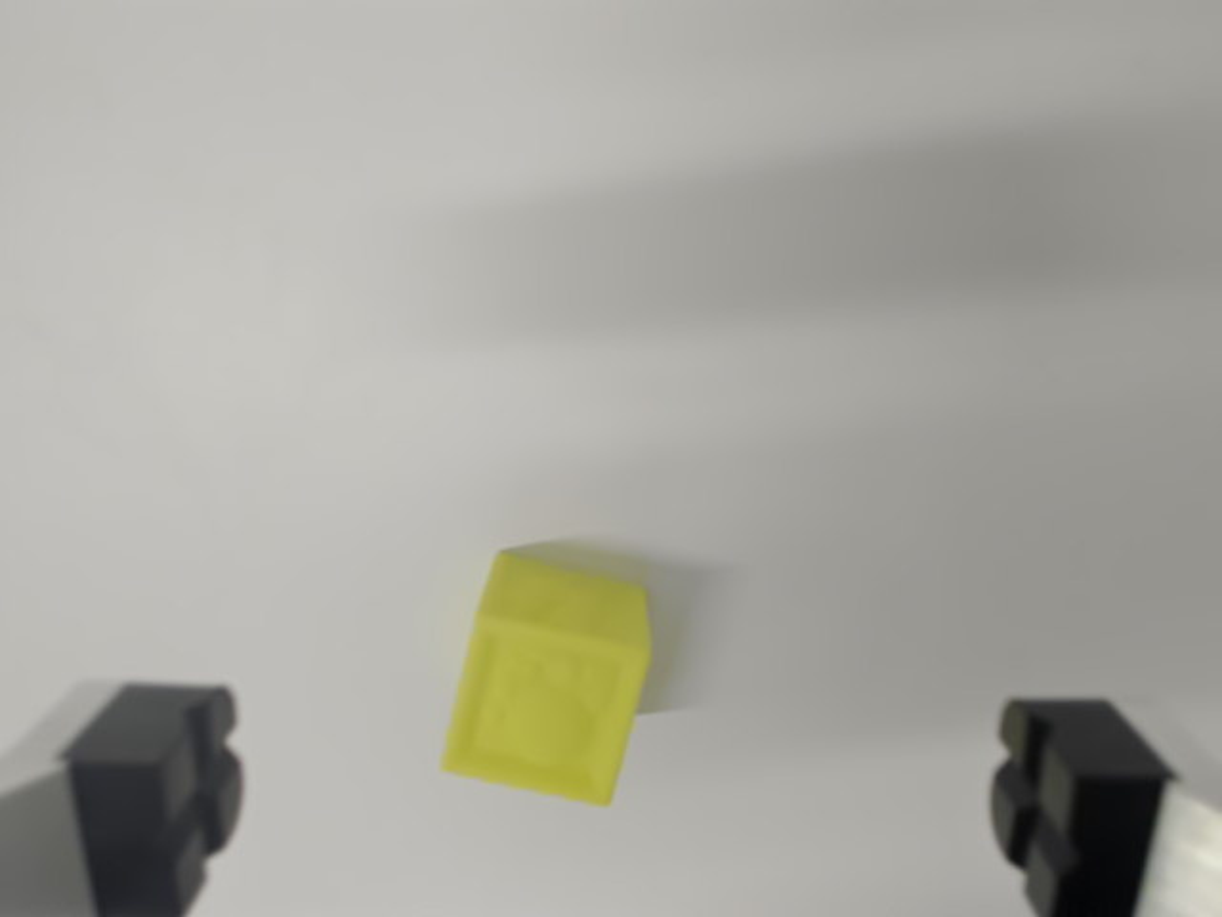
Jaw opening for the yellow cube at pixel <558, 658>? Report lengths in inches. About 2.1 in.
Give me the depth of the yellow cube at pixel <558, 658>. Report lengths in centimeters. About 29.1 cm.
